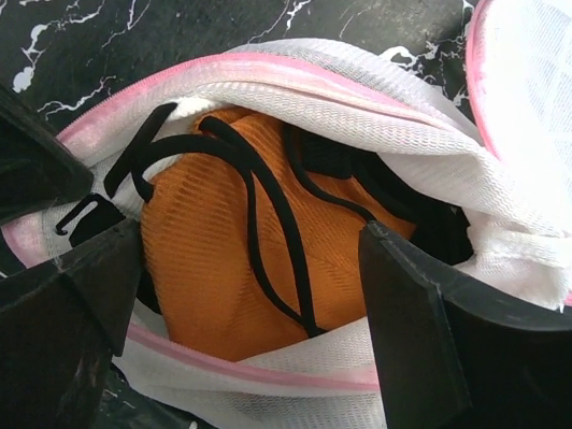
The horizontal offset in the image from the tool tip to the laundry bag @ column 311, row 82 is 2.0 centimeters to the right.
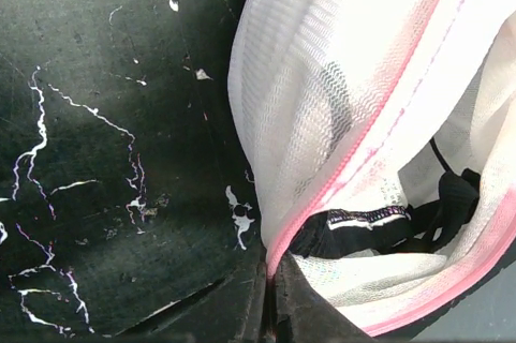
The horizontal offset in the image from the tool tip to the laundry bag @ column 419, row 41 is 3.6 centimeters to the right.
